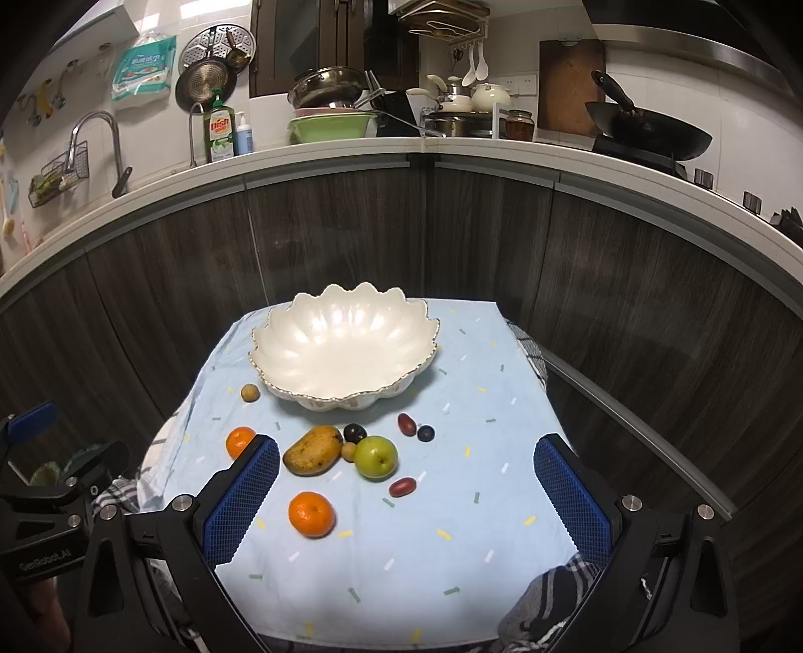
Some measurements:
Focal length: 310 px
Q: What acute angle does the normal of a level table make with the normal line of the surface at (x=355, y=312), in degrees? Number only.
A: 45
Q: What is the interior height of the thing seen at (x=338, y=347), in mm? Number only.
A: 60
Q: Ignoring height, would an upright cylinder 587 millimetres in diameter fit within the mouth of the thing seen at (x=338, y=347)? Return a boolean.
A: False
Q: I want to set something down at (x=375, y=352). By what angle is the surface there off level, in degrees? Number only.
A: 1
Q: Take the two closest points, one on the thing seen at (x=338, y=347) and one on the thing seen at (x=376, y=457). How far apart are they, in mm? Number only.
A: 43
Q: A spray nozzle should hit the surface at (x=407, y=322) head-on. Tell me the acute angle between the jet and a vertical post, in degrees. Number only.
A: 52
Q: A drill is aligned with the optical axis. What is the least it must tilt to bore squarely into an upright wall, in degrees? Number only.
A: 33
